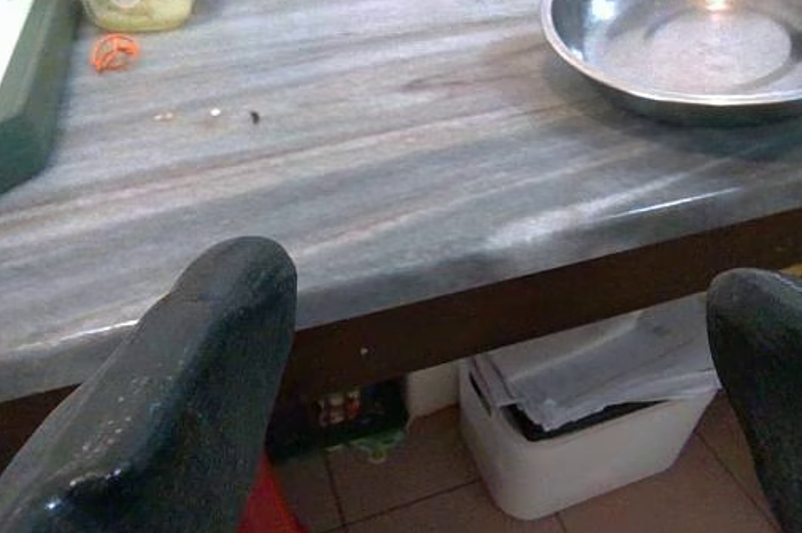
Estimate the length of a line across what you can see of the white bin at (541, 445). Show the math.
Actual size ≈ 30.5 cm
Endpoints: (465, 437), (673, 461)
Size in pixels = √((673 − 465)² + (461 − 437)²) = 209 px
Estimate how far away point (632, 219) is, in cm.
21.7
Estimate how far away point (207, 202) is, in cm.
21.5
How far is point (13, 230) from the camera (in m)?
0.20
